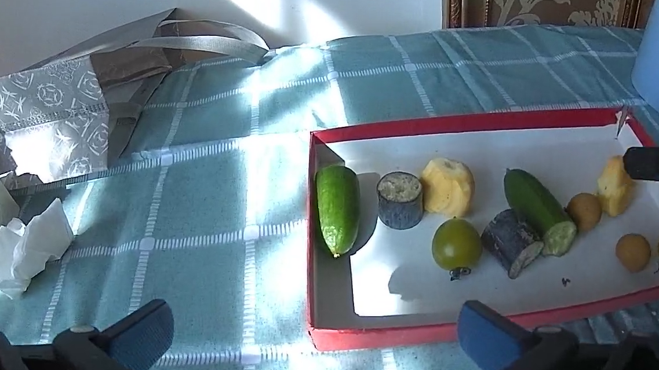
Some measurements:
(1) Direction check: does moving the tan round fruit located at x=634, y=252 to the green tomato located at x=457, y=242 mean going left or right in the image?
Solution: left
(2) If the grey patterned bag located at x=57, y=119 were slid to the tan round fruit located at x=634, y=252, which way would it move in the image, down or up?
Solution: down
(3) right or left: where does the green tomato located at x=457, y=242 have to go to get to the grey patterned bag located at x=57, y=119?
Solution: left
(4) In terms of width, is the green tomato located at x=457, y=242 smaller than 20 mm? Return a boolean.
Solution: false
